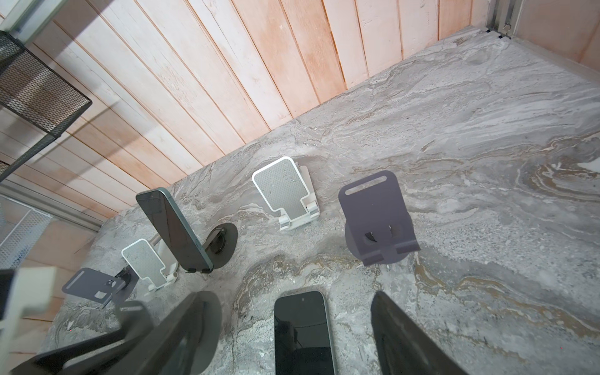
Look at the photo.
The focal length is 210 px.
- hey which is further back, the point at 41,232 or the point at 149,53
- the point at 41,232
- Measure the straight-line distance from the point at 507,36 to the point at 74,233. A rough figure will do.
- about 1183 millimetres
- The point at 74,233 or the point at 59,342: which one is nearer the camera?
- the point at 59,342
